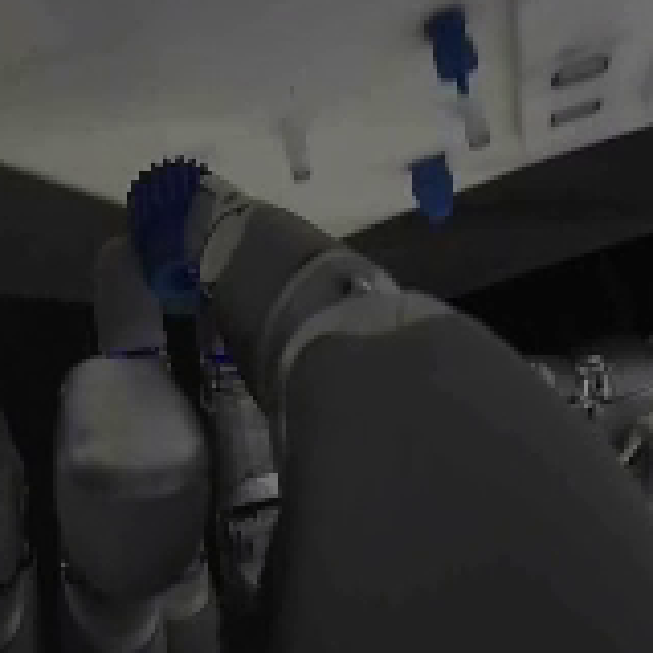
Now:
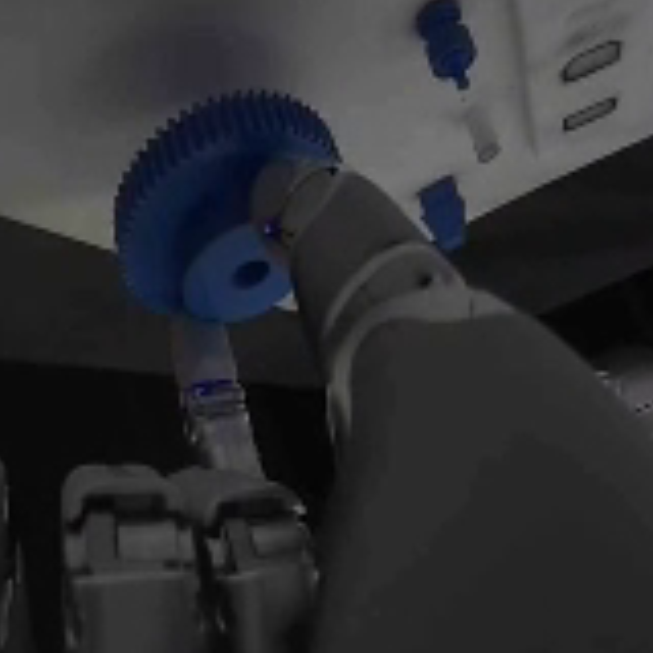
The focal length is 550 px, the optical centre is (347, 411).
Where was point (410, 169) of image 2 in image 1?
[404, 147]
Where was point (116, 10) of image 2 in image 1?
[156, 1]
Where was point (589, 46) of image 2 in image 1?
[580, 58]
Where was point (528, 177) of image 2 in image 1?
[513, 159]
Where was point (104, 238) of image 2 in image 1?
[115, 194]
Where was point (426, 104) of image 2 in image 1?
[427, 94]
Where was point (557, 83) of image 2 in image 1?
[547, 86]
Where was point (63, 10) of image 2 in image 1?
out of view
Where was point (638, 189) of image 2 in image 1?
[616, 175]
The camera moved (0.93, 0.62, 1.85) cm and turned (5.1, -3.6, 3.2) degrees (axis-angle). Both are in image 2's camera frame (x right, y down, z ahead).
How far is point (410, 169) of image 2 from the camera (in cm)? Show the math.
In image 1: (404, 147)
Lens distortion: too large to triangulate
Estimated depth ≈ 22.1 cm
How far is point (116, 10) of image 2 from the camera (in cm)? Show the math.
In image 1: (156, 1)
Lens distortion: too large to triangulate
Estimated depth ≈ 10.5 cm
